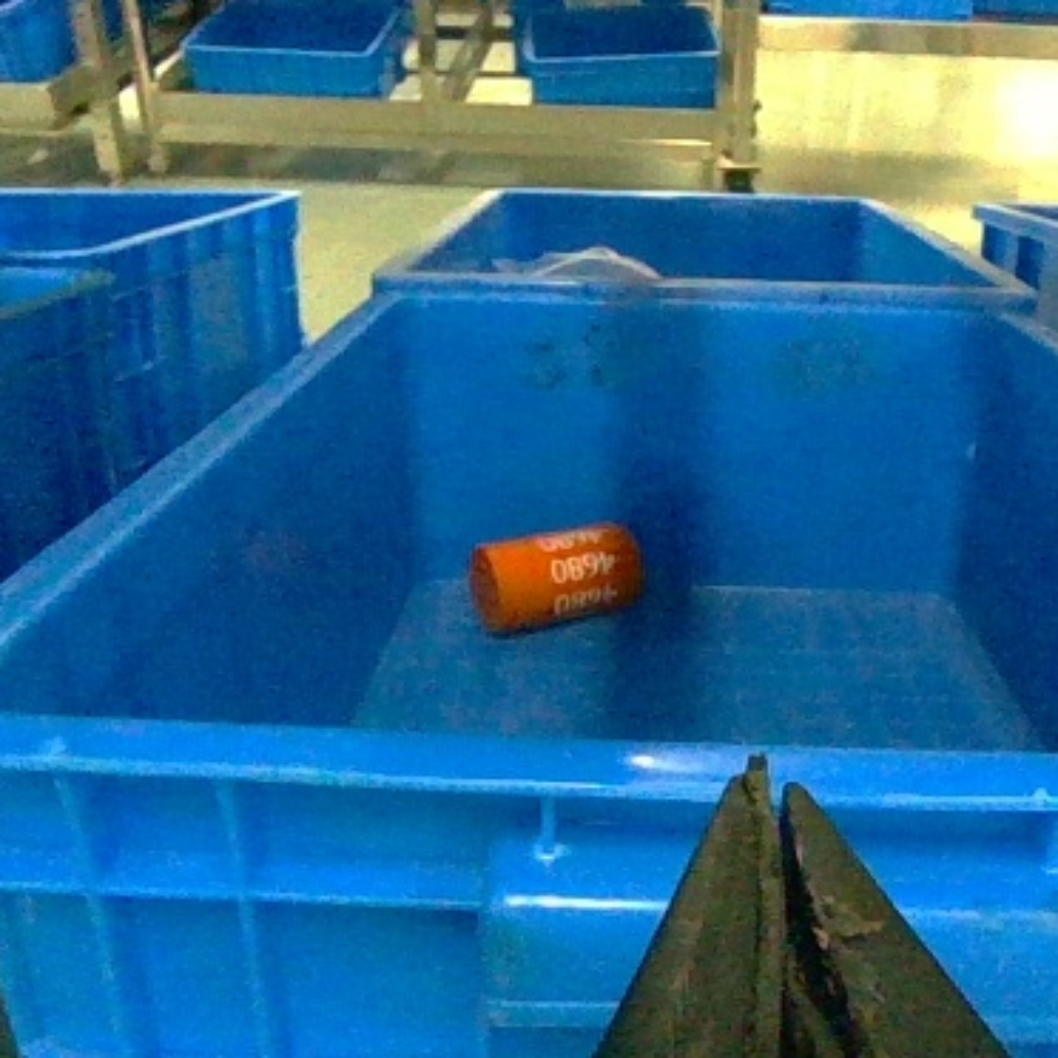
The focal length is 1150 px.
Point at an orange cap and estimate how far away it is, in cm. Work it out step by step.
Pixel: (556, 578)
Endpoints: (474, 592), (640, 564)
Size in pixels = √((640 - 474)² + (592 - 564)²) = 168 px
Physical size ≈ 8.5 cm
Distance = focal length · physical size / size in pixels = 1150 · 8.5 / 168 = 58.2 cm
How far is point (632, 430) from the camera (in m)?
0.594
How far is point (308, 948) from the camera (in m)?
0.202
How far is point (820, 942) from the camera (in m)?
0.077
